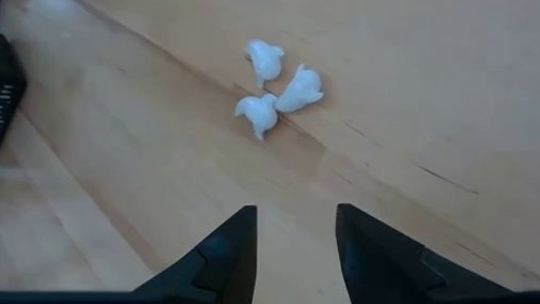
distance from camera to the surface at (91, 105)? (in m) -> 0.294 meters.
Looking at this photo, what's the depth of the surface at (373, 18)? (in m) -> 0.164 meters.
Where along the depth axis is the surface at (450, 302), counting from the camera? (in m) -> 0.053 meters.
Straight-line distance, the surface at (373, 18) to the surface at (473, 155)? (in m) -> 0.076 meters.
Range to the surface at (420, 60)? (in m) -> 0.151 meters.
